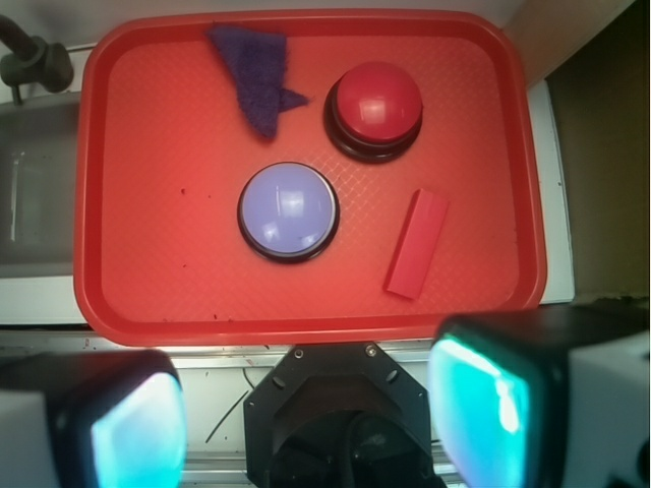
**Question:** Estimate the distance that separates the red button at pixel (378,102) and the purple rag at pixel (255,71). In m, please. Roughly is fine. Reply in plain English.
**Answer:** My estimate is 0.11 m.

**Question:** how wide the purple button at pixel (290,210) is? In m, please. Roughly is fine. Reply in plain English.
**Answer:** 0.08 m, roughly.

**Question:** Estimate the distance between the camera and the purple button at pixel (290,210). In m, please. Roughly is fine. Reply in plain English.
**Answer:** Maybe 0.27 m.

